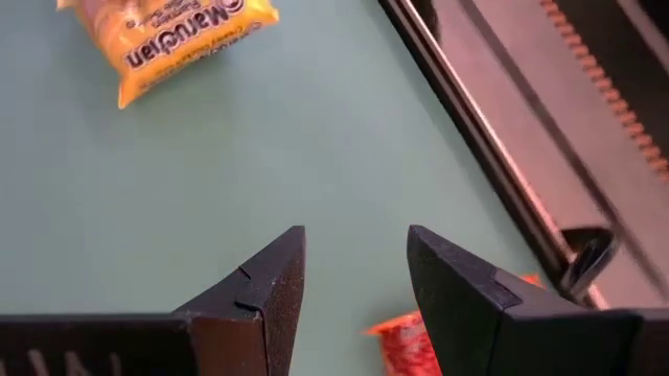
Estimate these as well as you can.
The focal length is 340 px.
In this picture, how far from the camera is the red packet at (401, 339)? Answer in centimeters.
24.9 centimeters
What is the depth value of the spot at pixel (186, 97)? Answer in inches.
11.4 inches
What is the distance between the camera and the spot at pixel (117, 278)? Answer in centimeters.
24.3 centimeters
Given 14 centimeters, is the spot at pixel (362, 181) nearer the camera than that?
no
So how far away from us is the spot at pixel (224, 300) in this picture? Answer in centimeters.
6.2 centimeters
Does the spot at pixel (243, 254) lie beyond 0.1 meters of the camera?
yes
